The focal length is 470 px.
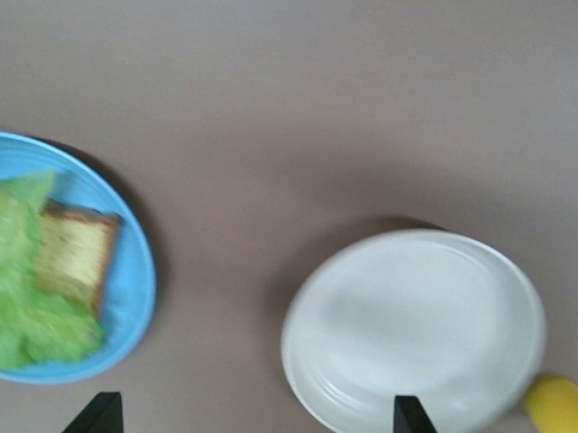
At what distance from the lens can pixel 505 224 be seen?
34.6cm

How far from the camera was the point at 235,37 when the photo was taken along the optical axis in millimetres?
305

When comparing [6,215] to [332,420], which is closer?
[6,215]

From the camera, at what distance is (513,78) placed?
0.313 metres

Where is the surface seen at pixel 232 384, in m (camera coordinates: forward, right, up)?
(0.393, -0.049, -0.145)

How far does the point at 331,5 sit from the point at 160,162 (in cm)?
15.5

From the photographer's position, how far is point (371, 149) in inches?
12.92

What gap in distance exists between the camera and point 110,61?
0.310 meters

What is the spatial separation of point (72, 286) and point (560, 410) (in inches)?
15.56

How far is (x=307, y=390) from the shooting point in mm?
369

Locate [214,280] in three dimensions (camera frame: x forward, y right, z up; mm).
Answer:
(361, -58, -50)

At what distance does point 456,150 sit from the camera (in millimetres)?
328

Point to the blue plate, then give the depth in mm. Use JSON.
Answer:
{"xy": [137, 270], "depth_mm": 342}

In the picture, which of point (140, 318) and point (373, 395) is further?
point (373, 395)

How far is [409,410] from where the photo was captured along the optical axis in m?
0.131

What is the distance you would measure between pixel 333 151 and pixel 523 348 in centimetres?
21.7

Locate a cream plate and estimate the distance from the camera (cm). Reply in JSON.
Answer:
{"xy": [417, 332], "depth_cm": 37.1}

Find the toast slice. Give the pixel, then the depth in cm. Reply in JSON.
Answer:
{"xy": [83, 256], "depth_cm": 33.2}

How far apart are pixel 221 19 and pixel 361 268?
0.194 m
